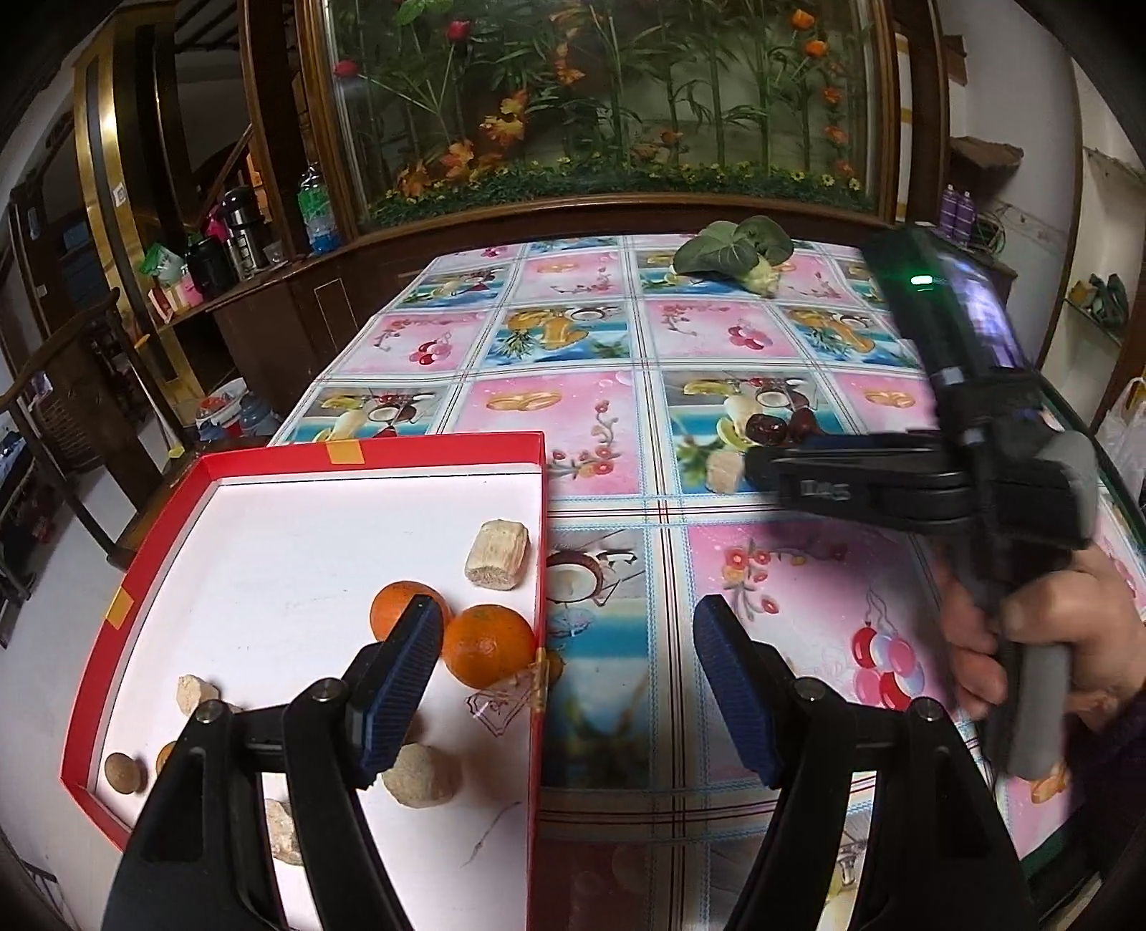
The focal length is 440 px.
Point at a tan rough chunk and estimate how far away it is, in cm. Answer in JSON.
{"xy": [495, 557], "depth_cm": 18.4}
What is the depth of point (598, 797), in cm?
12.9
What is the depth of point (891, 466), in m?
0.113
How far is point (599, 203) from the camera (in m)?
1.063
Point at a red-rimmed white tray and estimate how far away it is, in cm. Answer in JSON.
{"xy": [248, 589], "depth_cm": 19.2}
